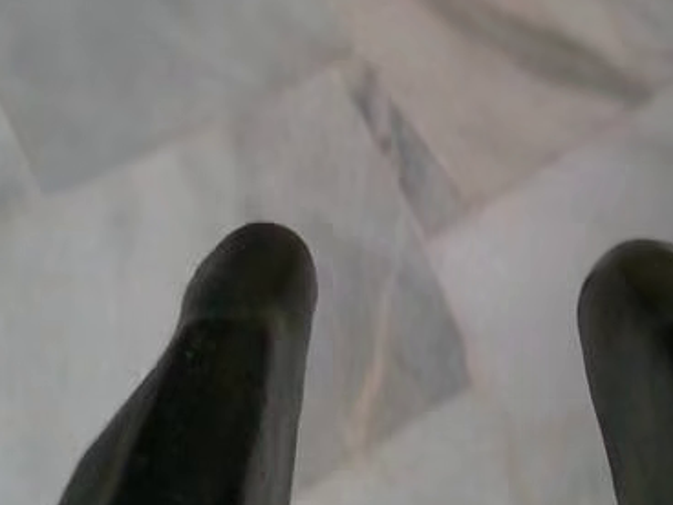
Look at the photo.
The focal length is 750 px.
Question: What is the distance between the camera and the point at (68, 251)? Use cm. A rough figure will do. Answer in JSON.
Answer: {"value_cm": 65}

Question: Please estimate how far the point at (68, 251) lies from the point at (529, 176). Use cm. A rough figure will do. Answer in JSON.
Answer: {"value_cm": 41}

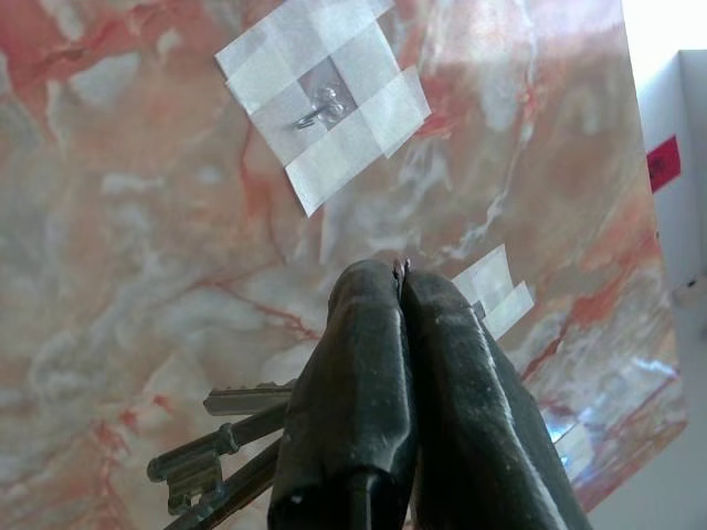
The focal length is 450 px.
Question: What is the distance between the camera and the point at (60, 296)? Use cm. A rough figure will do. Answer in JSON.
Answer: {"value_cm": 24}

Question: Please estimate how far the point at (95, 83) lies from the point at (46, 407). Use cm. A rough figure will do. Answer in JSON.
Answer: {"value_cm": 19}

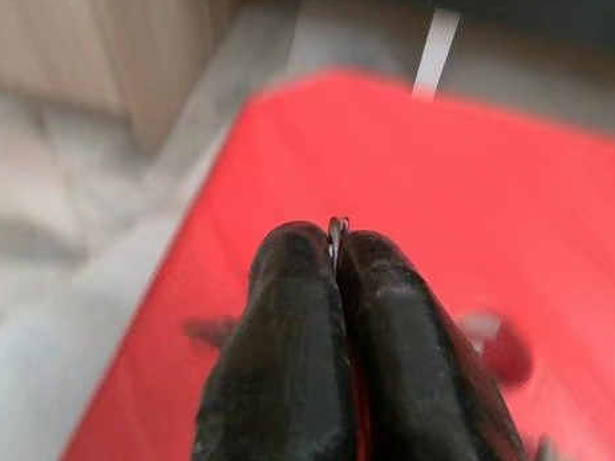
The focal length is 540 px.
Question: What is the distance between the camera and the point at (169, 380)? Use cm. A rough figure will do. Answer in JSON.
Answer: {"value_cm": 18}

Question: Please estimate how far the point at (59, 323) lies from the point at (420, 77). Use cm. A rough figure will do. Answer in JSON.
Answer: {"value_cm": 63}

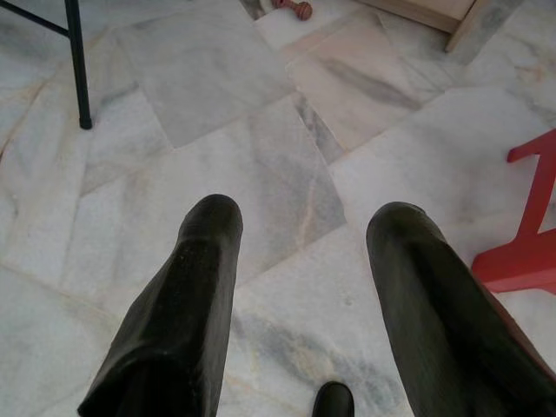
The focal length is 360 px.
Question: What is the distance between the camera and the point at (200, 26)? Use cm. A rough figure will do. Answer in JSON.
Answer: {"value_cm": 88}

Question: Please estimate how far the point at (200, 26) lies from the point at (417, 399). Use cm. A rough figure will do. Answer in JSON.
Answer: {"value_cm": 98}

